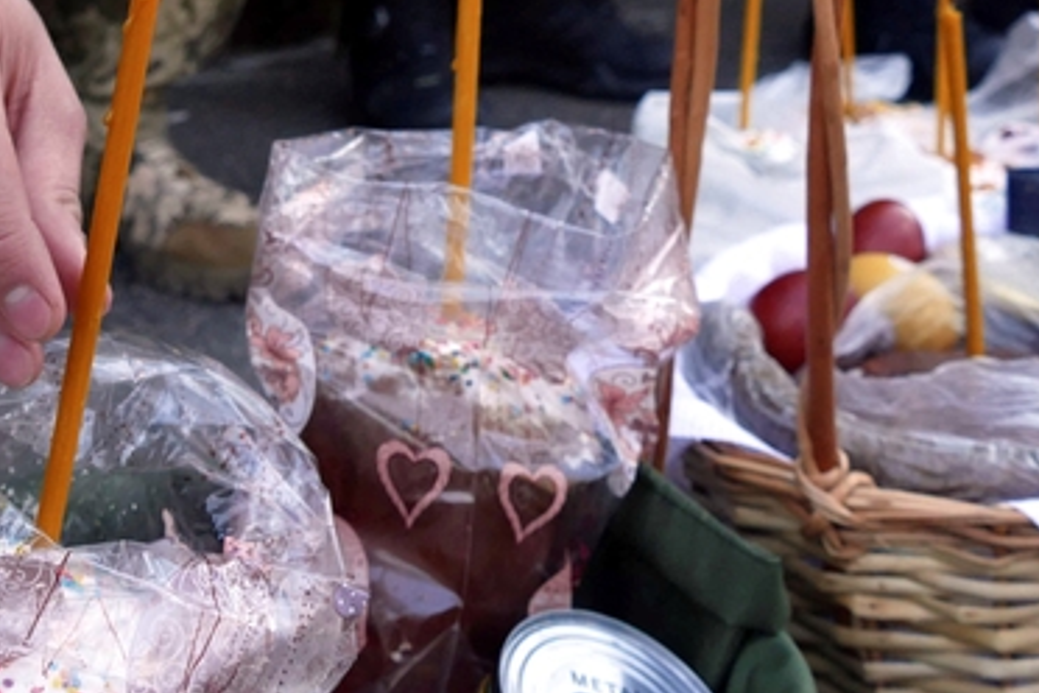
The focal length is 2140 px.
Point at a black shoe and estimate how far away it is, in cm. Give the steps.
Pixel: (565, 37)
Opposite edges: (484, 4), (666, 76)
Apparent size = √((666 − 484)² + (76 − 4)²) = 196 px
Actual size ≈ 16.4 cm
Depth = focal length × actual size / apparent size = 2140 × 16.4 / 196 = 179.1 cm
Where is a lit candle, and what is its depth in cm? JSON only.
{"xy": [104, 216], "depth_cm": 70.6}
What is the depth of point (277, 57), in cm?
192.2
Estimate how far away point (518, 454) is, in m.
0.823
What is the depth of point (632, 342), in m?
0.835
